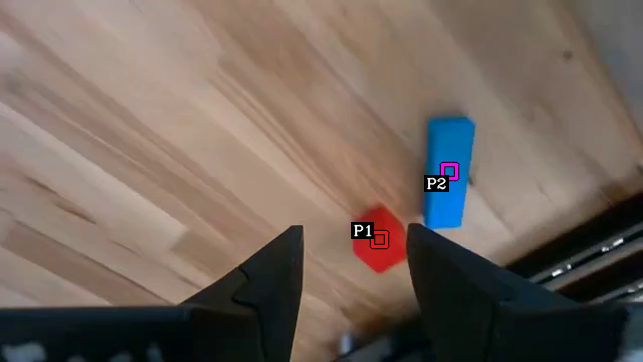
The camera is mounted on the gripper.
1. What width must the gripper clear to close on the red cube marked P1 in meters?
0.043
